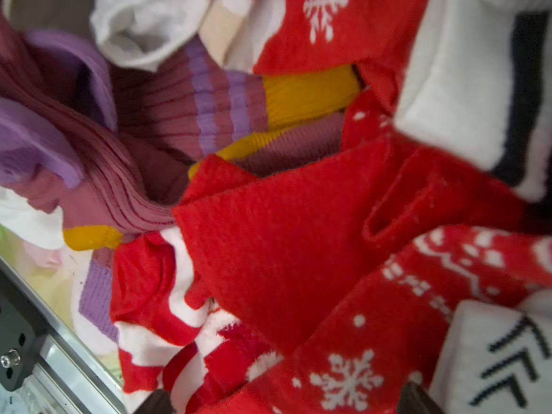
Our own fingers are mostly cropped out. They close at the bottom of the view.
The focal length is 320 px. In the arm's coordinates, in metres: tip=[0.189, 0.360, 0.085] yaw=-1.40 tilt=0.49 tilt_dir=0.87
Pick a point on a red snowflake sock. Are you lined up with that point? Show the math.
Red snowflake sock: at (343, 389)
Spot straight below the gripper: (291, 389)
Offset right in the picture ≈ 0.016 m
Offset up in the picture ≈ 0.001 m
Picture right, in the arm's axes = (cos(yaw), sin(yaw)) = (cos(-1.40), sin(-1.40)) = (0.170, -0.985)
Picture up, in the arm's axes = (-sin(yaw), cos(yaw)) = (0.985, 0.170)
Move = offset right × picture right + offset up × picture up = 0.016 × (0.170, -0.985) + 0.001 × (0.985, 0.170) = (0.004, -0.016) m
New position = tip + move = (0.189, 0.360) + (0.004, -0.016) = (0.193, 0.344) m
Distance to move = √(0.004² + (-0.016)²) = 0.016 m
Lined up (within 0.02 m)? 0.016 < 0.02, so yes
